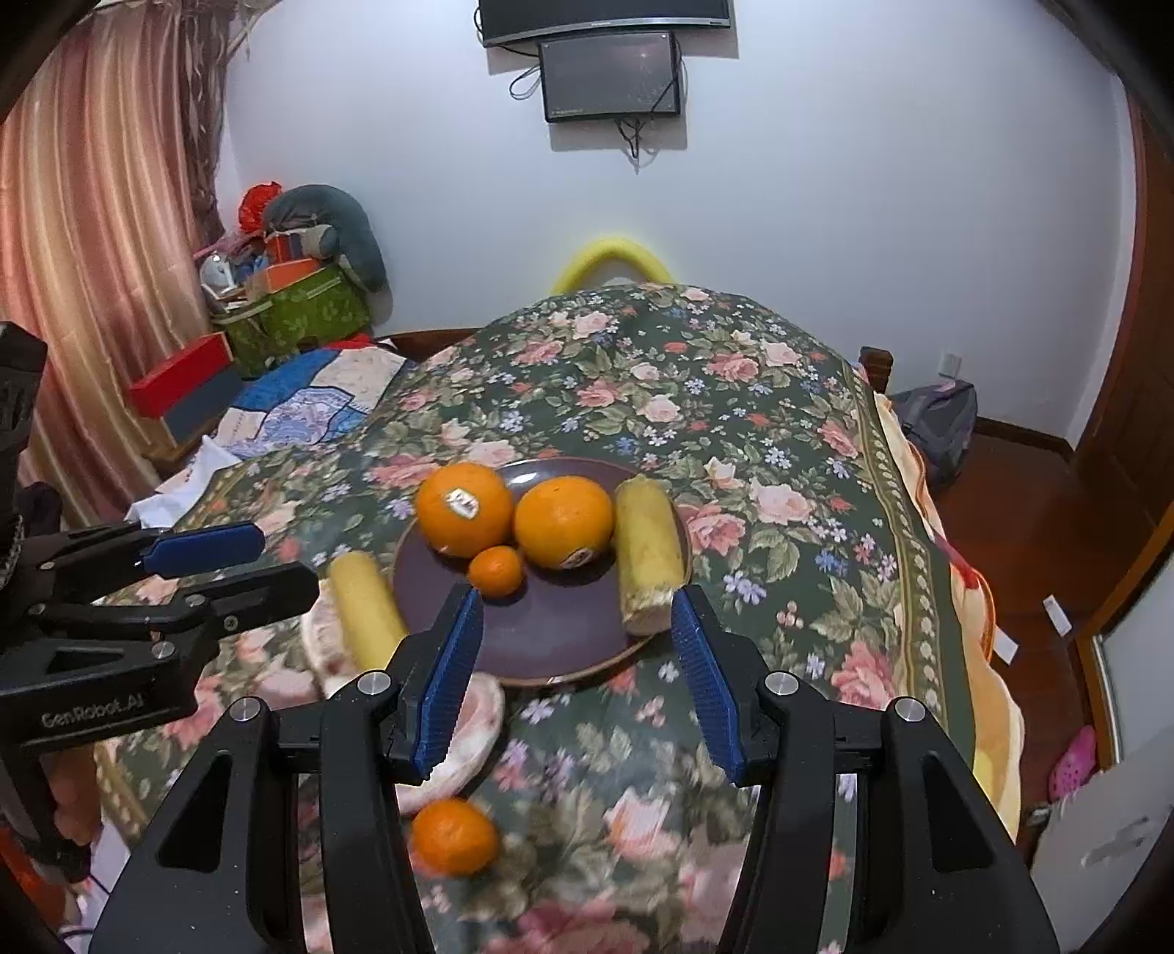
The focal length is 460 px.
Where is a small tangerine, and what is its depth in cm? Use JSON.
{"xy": [497, 571], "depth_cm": 26.3}
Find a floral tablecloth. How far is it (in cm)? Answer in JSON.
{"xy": [734, 412], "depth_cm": 42.5}
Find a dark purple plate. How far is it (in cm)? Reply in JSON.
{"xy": [558, 632], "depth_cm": 25.2}
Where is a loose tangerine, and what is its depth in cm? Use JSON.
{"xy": [453, 837], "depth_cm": 14.0}
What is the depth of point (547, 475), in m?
0.354
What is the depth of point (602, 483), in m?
0.334
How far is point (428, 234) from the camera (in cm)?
138.4
